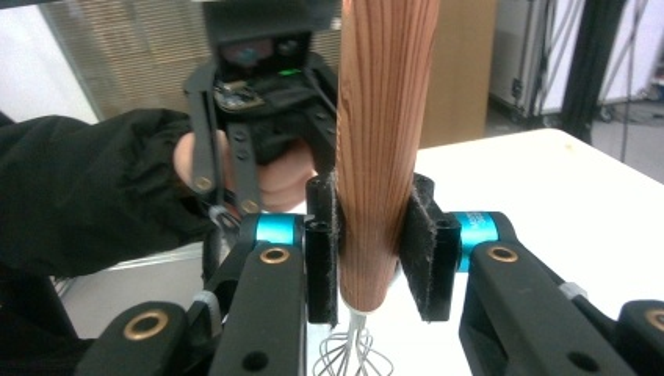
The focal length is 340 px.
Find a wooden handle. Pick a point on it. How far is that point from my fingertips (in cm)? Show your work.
Where the fingertips would meet: at (359, 207), depth ≈ 11.2 cm
Wooden handle: at (389, 27), depth ≈ 6.3 cm
Forward = object depth − fingertip depth = 6.3 − 11.2 = -4.9 cm
Right of the fingertips ≈ 0.2 cm
Down from the fingertips ≈ -3.6 cm
Straight-line distance = √(forward² + right² + down²) = √((-4.9)² + 0.2² + (-3.6)²) = 6.1 cm
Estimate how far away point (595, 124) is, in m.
1.992
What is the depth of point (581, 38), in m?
1.138
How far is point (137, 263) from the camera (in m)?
1.523
